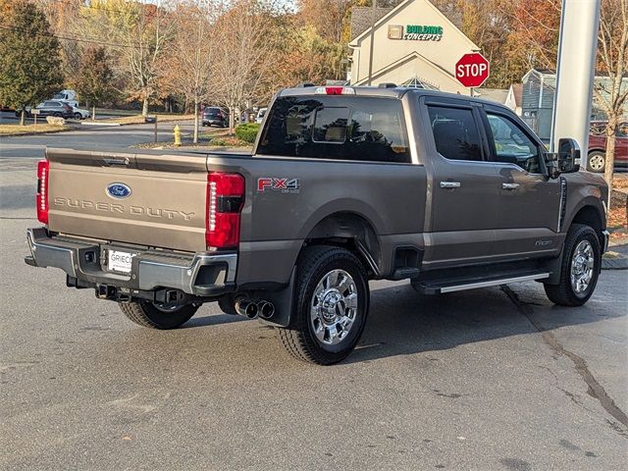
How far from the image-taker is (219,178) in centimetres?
508

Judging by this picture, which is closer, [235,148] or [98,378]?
[98,378]

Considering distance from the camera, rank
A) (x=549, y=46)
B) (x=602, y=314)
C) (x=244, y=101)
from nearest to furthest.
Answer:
(x=602, y=314), (x=549, y=46), (x=244, y=101)

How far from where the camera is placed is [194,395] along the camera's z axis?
5.20 metres

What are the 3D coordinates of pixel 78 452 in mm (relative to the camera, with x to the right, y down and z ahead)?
(-1291, 1189, 4242)

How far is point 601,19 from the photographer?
49.8ft

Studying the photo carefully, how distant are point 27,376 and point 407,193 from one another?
325cm

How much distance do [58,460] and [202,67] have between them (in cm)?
3439

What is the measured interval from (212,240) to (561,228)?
14.9ft

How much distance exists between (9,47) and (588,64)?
37.7m

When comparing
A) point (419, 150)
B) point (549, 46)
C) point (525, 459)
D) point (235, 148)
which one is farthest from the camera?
point (235, 148)

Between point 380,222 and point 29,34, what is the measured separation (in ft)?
136

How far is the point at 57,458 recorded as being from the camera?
4.16 m

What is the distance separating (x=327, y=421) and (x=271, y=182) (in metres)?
1.64

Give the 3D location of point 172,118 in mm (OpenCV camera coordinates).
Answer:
(-13104, -10837, 71688)

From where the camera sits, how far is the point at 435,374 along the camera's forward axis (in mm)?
5898

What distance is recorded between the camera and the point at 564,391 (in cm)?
566

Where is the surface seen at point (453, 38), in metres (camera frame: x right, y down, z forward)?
(8.20, -11.53, 45.47)

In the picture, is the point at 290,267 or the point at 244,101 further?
the point at 244,101

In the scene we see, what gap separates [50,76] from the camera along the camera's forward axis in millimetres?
43094

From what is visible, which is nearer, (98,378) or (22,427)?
(22,427)

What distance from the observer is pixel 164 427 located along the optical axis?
464cm

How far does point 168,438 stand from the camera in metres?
4.48
